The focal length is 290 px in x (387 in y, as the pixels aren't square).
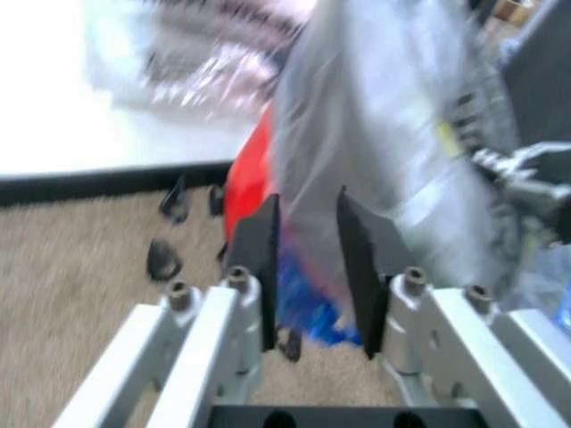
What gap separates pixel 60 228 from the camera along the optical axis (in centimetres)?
49.6

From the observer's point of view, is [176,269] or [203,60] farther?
[176,269]

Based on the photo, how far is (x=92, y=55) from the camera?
0.34 metres

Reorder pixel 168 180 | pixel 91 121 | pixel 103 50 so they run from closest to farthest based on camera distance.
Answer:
1. pixel 103 50
2. pixel 91 121
3. pixel 168 180

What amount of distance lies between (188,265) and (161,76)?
26.9cm

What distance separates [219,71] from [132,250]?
0.30 meters

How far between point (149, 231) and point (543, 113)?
2.713ft

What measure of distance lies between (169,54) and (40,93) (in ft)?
0.60

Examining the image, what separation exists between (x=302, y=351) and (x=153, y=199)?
1.225 feet

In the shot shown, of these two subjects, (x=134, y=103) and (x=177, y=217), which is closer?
(x=134, y=103)

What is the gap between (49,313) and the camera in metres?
0.43

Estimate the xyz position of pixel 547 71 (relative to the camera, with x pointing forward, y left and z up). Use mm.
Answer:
(590, -539, 225)

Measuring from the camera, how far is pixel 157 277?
0.51 m

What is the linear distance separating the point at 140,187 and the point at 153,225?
0.06 meters

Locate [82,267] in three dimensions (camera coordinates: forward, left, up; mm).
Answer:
(479, 338, -62)

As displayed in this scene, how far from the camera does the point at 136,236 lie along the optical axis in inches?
21.21

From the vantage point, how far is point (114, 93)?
1.193ft

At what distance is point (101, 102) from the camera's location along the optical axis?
1.191 ft

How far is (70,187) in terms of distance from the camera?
490 mm

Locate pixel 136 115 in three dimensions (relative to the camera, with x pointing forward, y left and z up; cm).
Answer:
(39.1, 20.2, 10.4)

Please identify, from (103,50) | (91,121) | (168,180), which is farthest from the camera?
(168,180)

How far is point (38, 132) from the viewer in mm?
415

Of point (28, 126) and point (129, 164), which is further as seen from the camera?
point (129, 164)
